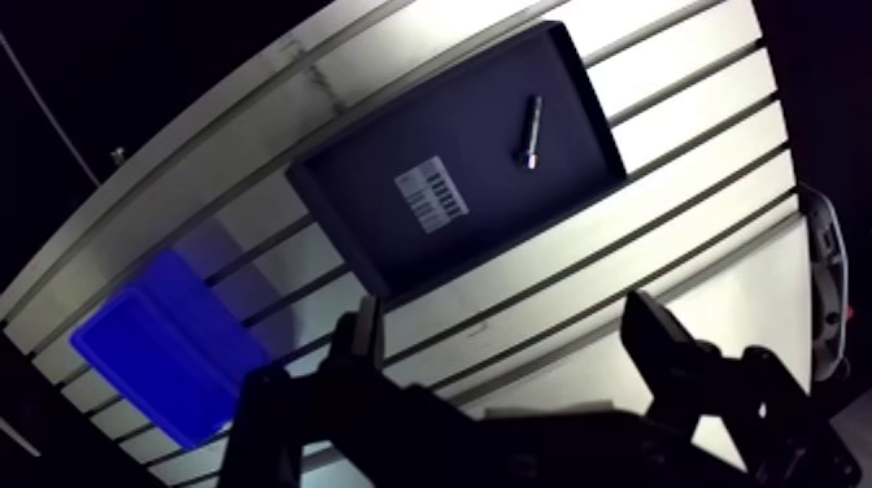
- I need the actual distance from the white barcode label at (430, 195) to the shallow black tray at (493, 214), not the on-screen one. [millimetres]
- ~50 millimetres
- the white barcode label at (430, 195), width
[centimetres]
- ~3.6 centimetres
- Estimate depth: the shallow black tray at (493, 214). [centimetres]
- ~36.9 centimetres
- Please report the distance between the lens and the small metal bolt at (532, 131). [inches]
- ~13.1 inches
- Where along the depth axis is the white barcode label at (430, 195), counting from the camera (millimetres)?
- ~361 millimetres
